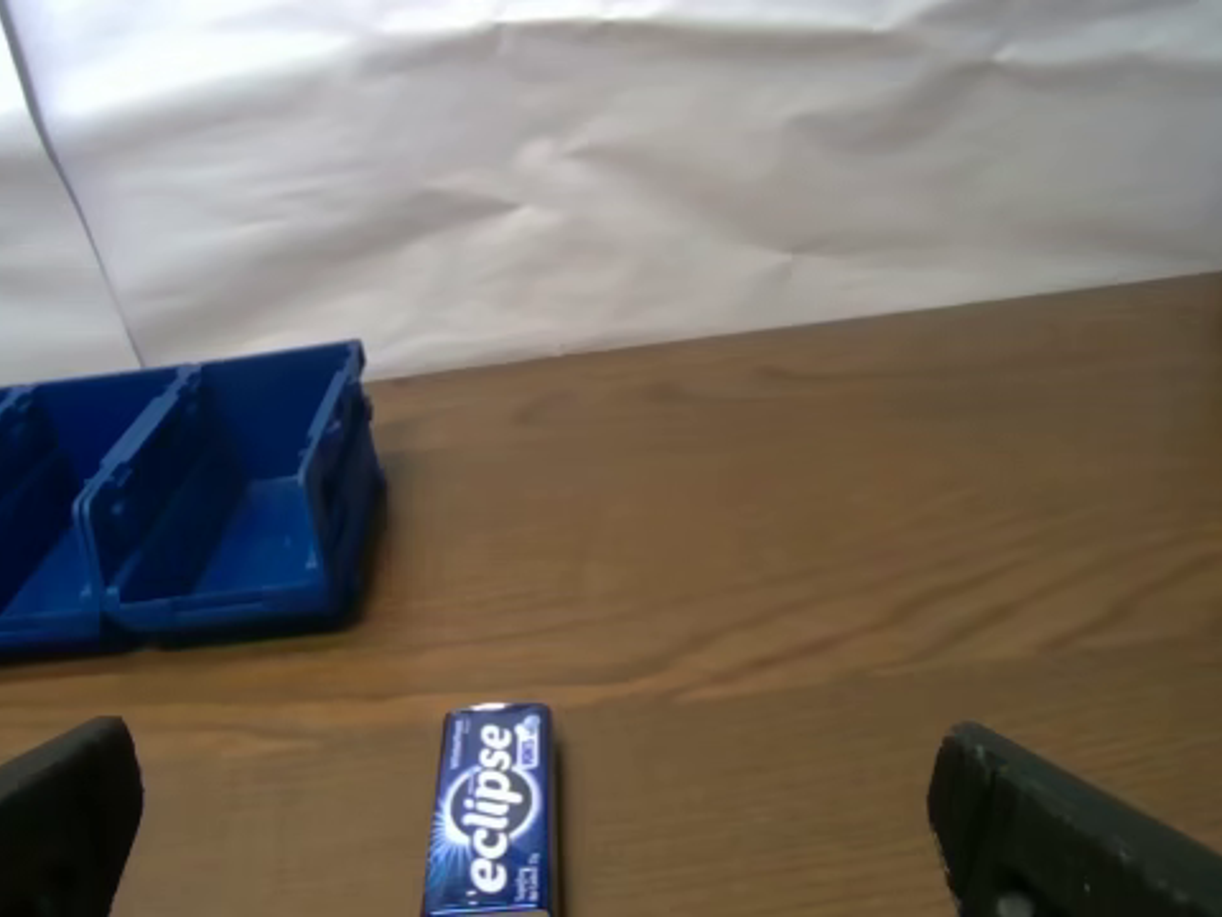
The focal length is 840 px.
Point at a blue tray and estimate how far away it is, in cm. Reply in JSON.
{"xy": [103, 510], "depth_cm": 35.8}
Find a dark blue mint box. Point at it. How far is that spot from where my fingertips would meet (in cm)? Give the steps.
Where the fingertips would meet: at (545, 723), depth: about 9.9 cm
Dark blue mint box: at (492, 839), depth: about 25.7 cm
Forward = object depth - fingertip depth = 25.7 - 9.9 = 15.8 cm
Right of the fingertips: about -1.6 cm
Down from the fingertips: about 8.4 cm
Straight-line distance = sqrt(forward^2 + right^2 + down^2) = sqrt(15.8^2 + (-1.6)^2 + 8.4^2) = 18.0 cm
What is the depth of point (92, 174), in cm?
54.2
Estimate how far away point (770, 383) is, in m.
0.548
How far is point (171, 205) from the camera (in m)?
0.555
